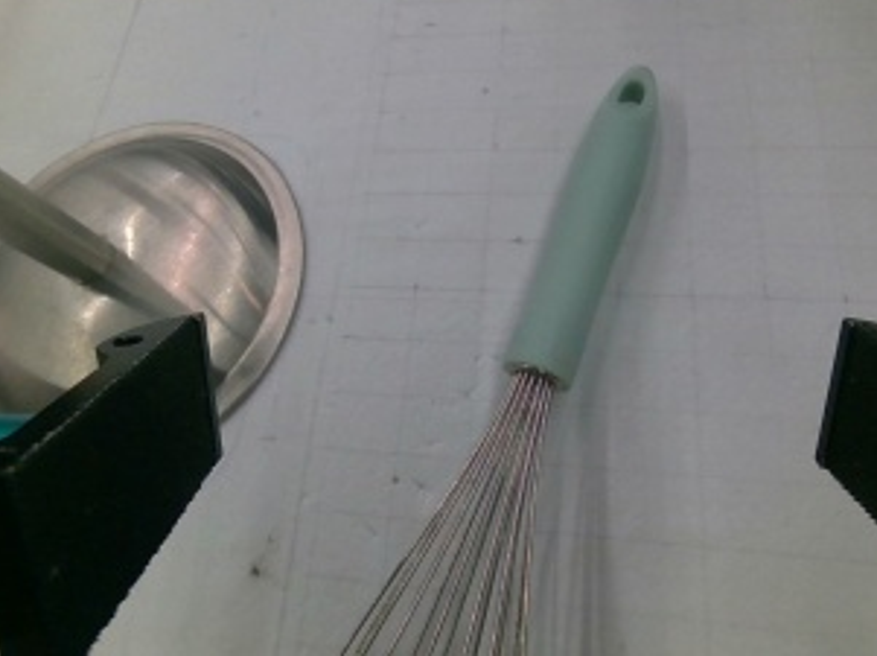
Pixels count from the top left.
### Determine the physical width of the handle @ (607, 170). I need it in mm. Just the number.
23

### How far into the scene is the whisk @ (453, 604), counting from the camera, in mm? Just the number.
189

